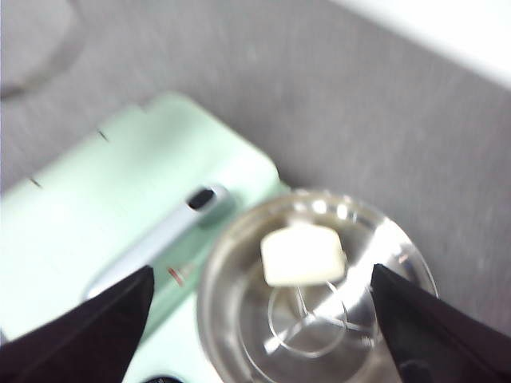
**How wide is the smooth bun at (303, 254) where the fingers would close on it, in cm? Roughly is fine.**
I'd say 4 cm.

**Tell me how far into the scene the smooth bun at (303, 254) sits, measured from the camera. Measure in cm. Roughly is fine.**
Somewhere near 26 cm.

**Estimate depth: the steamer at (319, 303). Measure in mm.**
280 mm or so.

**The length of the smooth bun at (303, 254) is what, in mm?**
I'd guess 61 mm.

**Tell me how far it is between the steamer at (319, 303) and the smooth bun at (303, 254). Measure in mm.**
50 mm or so.

